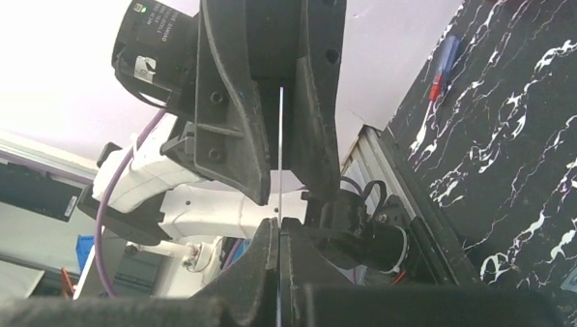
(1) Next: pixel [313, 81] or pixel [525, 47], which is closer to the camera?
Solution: Pixel [313, 81]
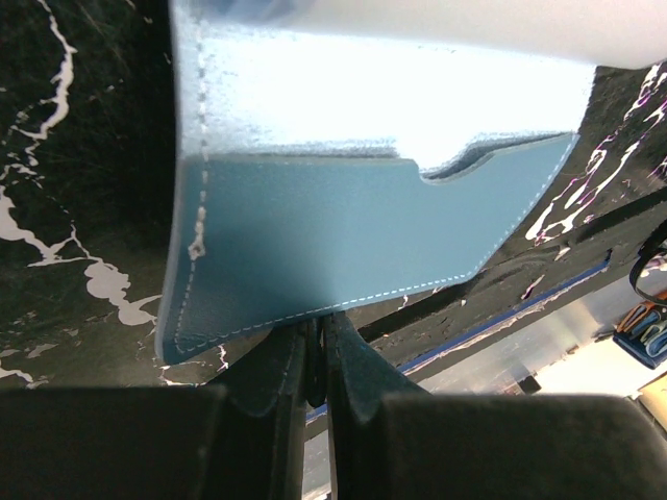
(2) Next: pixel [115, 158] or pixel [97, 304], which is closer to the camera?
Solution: Pixel [115, 158]
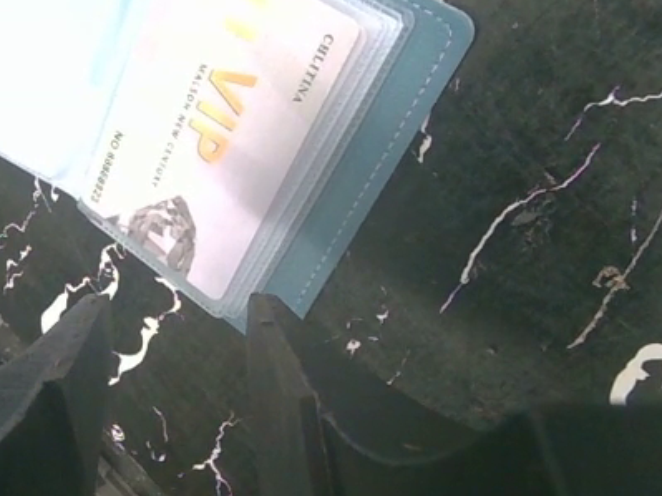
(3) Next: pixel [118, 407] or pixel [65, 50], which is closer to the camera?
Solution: Pixel [65, 50]
